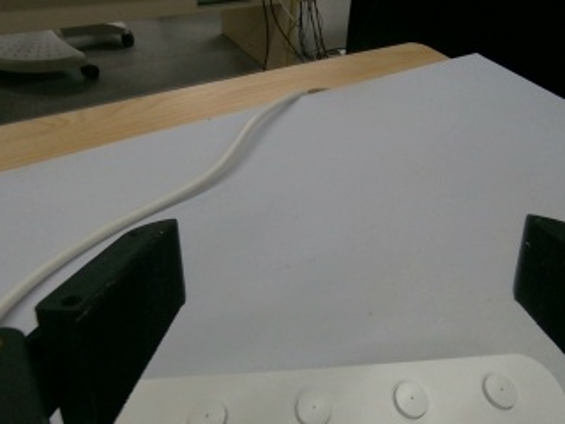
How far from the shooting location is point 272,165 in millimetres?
310

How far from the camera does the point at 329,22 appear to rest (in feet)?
5.164

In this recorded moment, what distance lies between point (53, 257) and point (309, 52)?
152.9cm

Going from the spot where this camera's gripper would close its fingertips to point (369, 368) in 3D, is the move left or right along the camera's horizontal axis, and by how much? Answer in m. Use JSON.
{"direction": "right", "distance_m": 0.021}

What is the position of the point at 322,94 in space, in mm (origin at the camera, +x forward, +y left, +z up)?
(395, -42, 121)

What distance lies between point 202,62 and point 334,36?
59.1cm

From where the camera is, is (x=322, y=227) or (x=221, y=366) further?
(x=322, y=227)

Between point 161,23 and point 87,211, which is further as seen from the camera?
point 161,23

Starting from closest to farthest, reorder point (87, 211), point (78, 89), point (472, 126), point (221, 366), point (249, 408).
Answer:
point (249, 408), point (221, 366), point (87, 211), point (472, 126), point (78, 89)

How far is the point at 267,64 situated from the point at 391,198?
1.468 metres

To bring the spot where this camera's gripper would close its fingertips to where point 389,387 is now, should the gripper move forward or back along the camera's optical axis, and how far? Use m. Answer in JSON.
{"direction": "forward", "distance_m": 0.048}

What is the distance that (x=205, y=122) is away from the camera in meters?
0.343

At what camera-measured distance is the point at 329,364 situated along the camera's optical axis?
198 mm

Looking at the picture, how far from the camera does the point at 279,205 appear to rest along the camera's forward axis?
0.277 m

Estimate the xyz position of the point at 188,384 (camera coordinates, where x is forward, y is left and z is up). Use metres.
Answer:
(0.159, 0.038, -0.070)

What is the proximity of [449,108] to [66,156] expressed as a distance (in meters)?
0.361

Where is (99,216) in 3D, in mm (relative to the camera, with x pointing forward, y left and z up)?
(261, 120, -3)

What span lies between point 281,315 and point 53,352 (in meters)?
0.161

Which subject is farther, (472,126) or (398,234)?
(472,126)

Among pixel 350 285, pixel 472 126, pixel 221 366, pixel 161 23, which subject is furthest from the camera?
pixel 161 23

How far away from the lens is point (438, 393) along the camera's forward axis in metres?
0.160

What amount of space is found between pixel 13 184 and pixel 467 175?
0.346m

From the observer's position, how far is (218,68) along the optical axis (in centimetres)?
168.6

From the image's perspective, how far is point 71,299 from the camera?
0.219ft

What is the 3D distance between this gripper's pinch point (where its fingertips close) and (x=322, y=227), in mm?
154

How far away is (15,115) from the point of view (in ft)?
4.435

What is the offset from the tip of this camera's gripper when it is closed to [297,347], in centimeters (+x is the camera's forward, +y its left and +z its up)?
(9.2, 0.9, -6.5)
